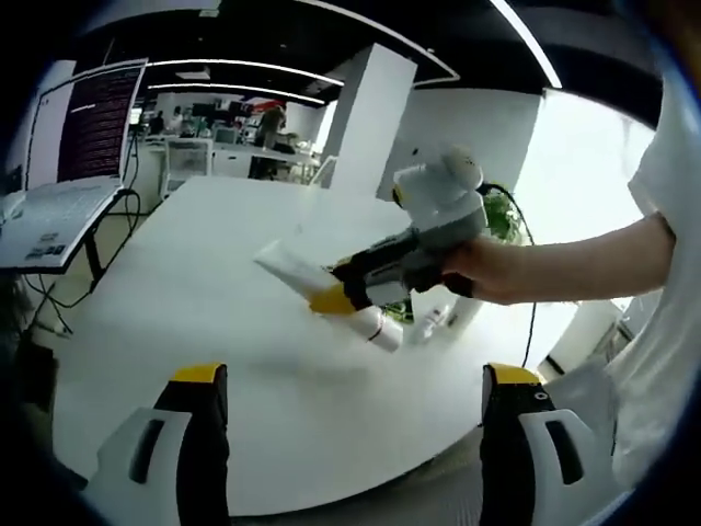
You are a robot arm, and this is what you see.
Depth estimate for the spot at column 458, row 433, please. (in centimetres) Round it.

21 cm.

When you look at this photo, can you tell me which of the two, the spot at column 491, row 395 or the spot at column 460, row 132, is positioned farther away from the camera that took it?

The spot at column 460, row 132.

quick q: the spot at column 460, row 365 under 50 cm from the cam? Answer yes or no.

Yes.

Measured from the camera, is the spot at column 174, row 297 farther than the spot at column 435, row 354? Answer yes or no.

No.

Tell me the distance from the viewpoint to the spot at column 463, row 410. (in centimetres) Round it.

25 cm.

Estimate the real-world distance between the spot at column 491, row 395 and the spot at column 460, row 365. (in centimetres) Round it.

30 cm.

